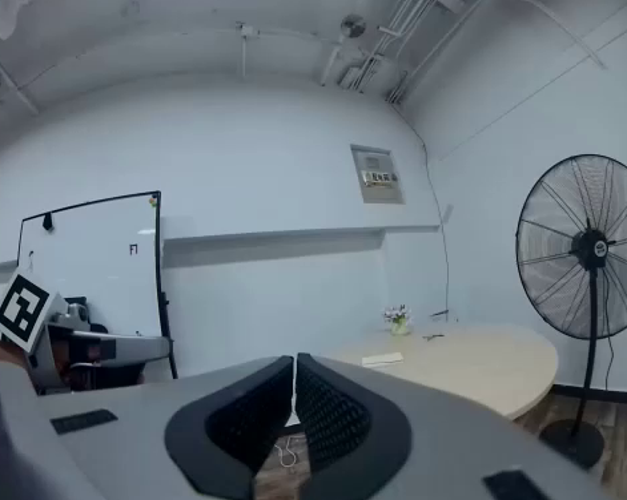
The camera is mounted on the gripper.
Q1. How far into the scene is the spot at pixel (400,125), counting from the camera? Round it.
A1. Depth: 196 centimetres.

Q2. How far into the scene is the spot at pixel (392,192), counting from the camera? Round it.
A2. Depth: 172 centimetres.

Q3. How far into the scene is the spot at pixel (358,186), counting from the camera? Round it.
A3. Depth: 156 centimetres.

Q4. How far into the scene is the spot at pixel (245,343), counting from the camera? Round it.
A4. Depth: 119 centimetres.

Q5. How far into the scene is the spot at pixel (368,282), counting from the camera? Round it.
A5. Depth: 158 centimetres.

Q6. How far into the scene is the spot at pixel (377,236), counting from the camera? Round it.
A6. Depth: 170 centimetres.

